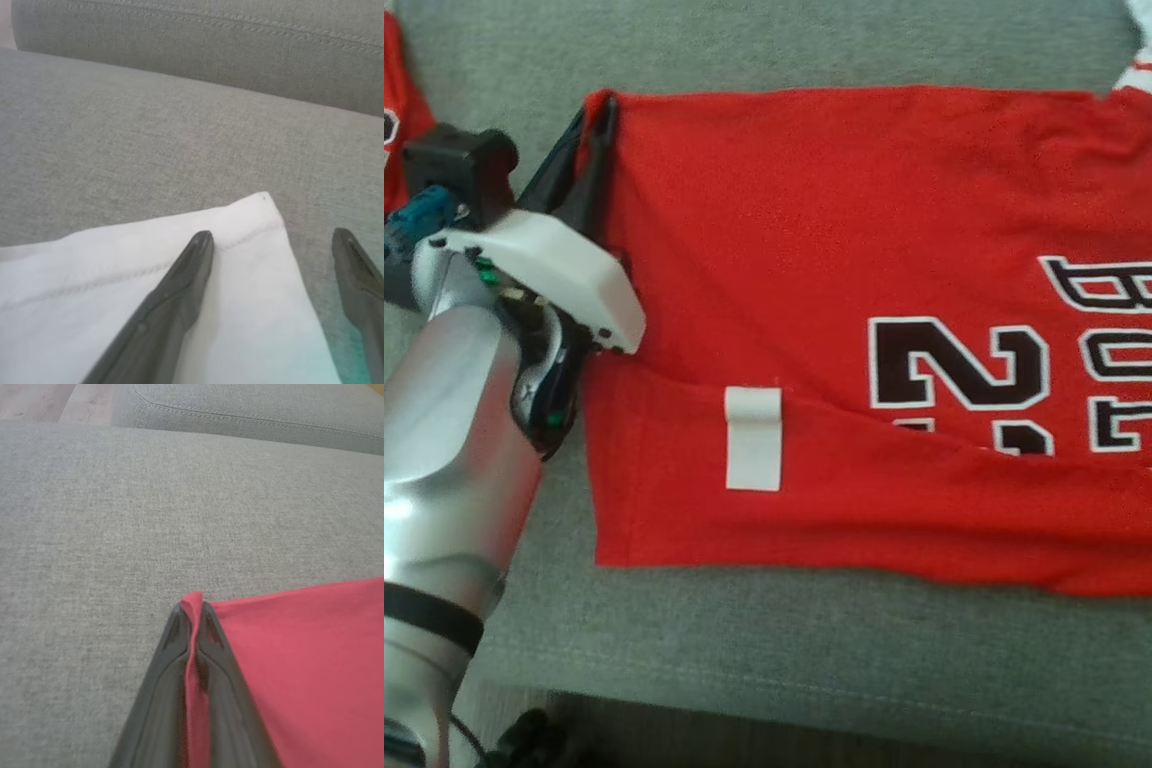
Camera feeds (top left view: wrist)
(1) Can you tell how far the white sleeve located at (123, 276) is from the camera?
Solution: It's roughly 10.3 centimeters from the lens.
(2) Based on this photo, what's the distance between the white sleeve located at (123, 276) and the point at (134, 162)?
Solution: roughly 5.7 centimeters
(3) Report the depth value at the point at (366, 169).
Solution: That's 13.0 centimeters.
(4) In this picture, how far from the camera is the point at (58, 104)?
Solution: The camera is 17.7 centimeters from the point at (58, 104).
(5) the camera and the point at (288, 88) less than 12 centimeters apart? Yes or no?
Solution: No.
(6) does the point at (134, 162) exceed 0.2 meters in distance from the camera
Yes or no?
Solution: No.
